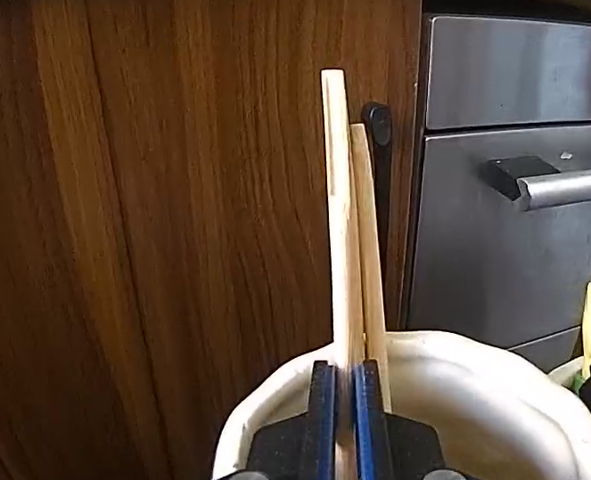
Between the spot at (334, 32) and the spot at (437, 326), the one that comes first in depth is the spot at (334, 32).
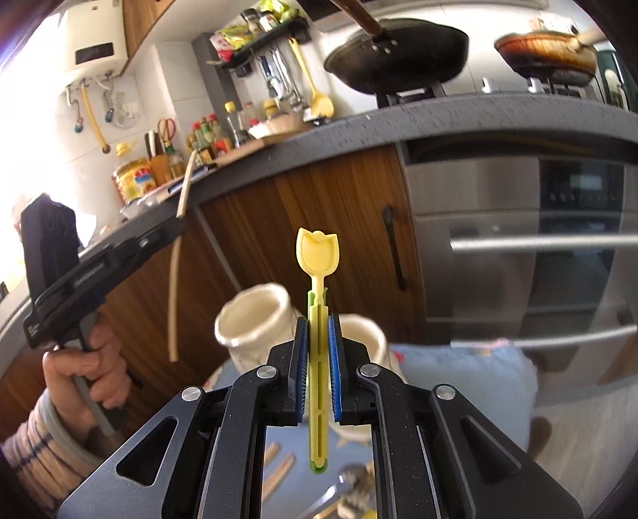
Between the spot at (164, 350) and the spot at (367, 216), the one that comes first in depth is the spot at (367, 216).
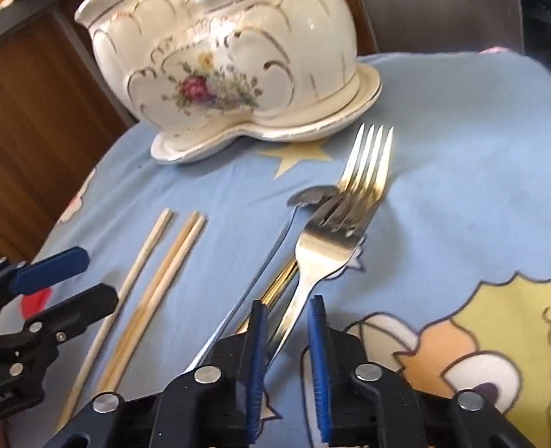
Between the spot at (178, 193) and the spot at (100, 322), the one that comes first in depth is the spot at (100, 322).
